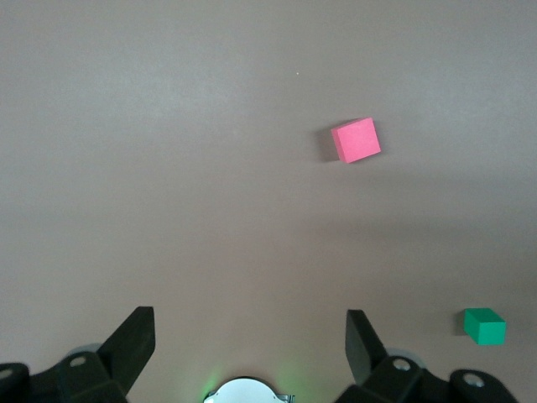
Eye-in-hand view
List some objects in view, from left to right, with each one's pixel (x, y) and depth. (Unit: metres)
1. pink cube: [357, 139], 0.533 m
2. green cube: [484, 326], 0.614 m

